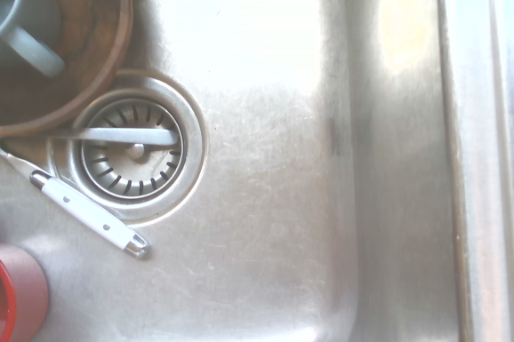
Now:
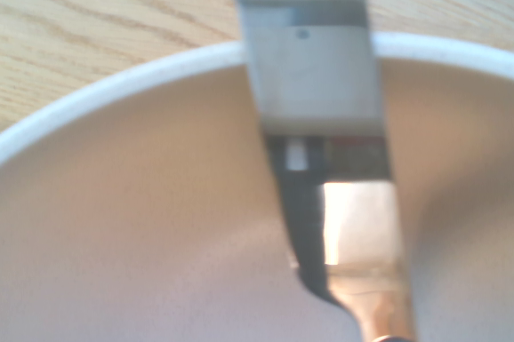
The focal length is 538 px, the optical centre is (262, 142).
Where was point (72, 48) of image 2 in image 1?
out of view
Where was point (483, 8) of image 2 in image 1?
out of view
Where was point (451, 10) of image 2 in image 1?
out of view
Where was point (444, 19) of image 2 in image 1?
out of view
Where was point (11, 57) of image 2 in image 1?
out of view
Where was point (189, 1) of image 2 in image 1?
out of view
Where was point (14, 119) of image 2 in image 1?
out of view
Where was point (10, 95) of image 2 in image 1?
out of view
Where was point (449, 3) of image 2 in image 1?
out of view
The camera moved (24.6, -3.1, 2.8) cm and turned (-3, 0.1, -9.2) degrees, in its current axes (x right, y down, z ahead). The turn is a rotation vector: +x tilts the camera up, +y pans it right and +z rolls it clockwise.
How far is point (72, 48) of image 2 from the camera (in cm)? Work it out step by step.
Same point in image 1: out of view, so can't triangulate
Estimated depth ≈ 17.0 cm
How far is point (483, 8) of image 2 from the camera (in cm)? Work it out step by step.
Same point in image 1: out of view, so can't triangulate
Estimated depth ≈ 16.8 cm
